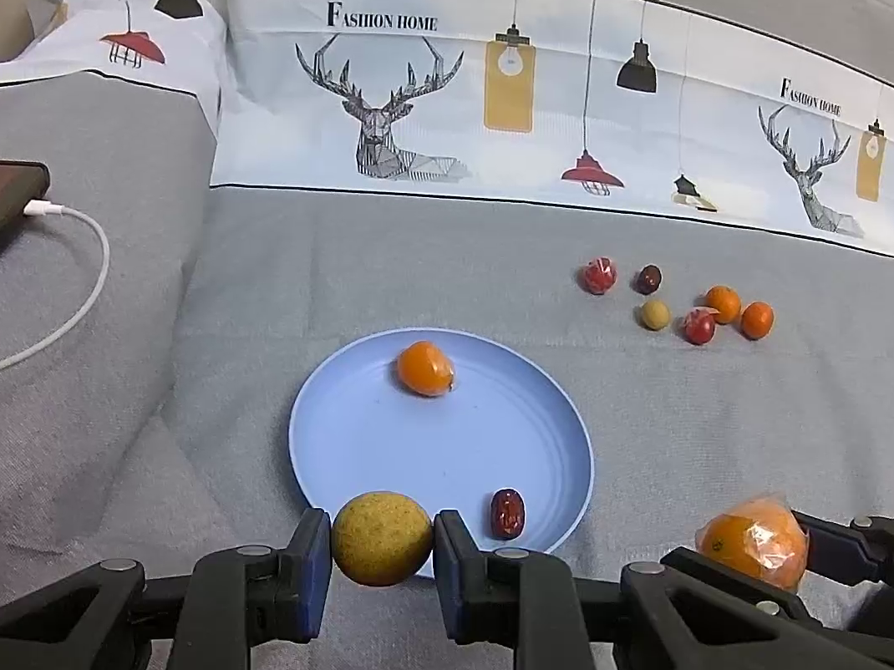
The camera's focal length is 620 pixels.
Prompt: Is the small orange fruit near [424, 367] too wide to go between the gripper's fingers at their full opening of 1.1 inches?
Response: Yep

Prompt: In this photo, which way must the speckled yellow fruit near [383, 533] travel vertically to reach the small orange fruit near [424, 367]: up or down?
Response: Up

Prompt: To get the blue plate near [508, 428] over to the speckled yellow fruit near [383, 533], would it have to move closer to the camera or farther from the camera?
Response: Closer

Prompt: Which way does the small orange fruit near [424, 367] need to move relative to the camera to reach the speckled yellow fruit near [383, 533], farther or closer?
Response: Closer

